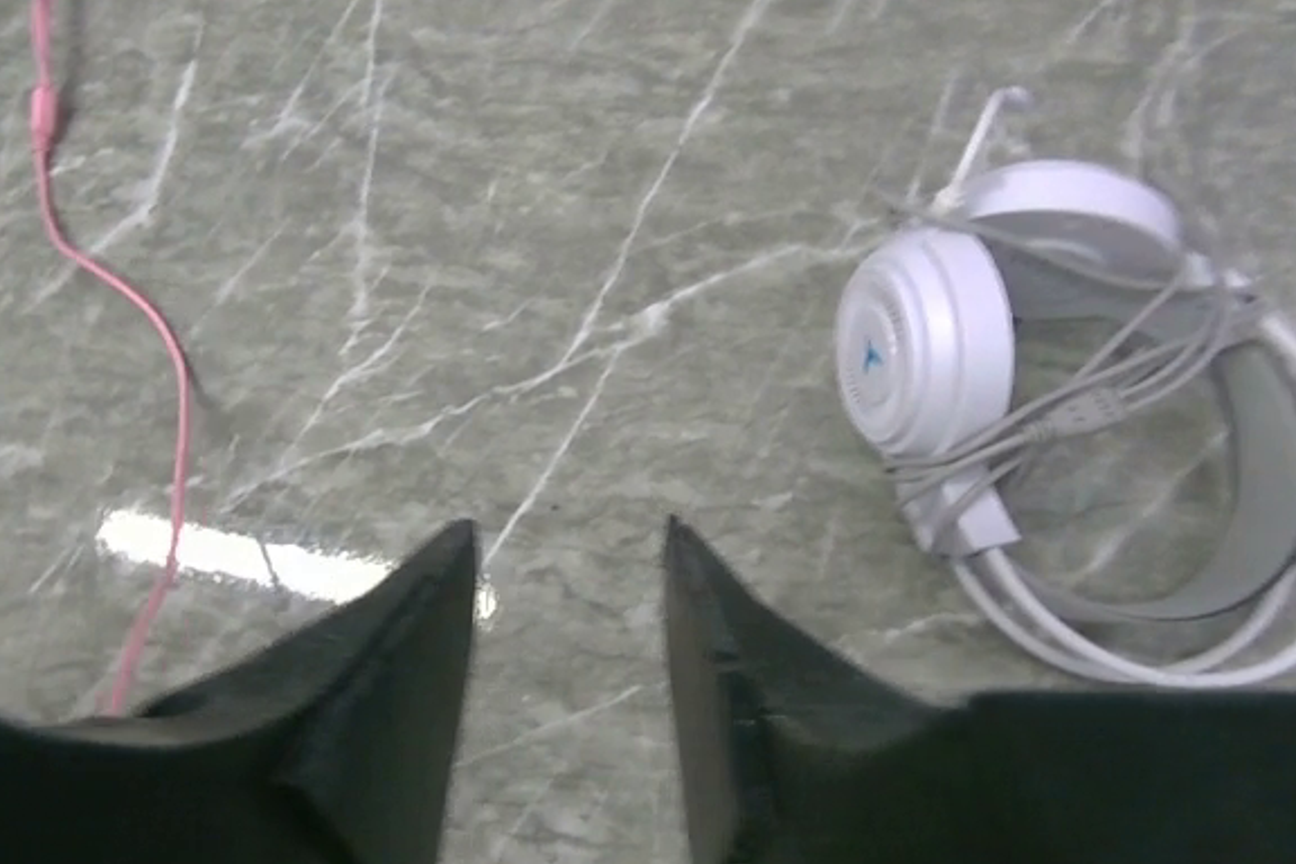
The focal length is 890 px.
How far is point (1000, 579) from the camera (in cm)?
32.9
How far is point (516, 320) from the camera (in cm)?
42.2
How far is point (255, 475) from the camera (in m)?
0.400
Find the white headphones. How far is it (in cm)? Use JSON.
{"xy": [1027, 241], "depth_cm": 33.3}
